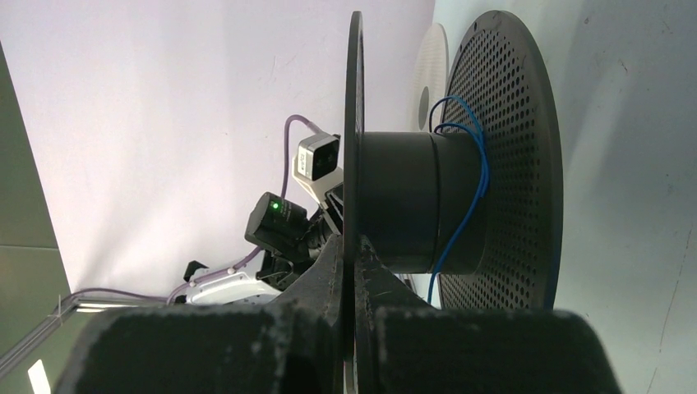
Checking: how far is the surface at x=533, y=180 from my camera right now? Roughly is fine.
0.14 meters

Please tell me the depth of the surface at x=522, y=88 as seen from the camera. Roughly is fine.
0.14 meters

what depth is the surface at x=117, y=118 at
Roughly is fine.
0.84 meters

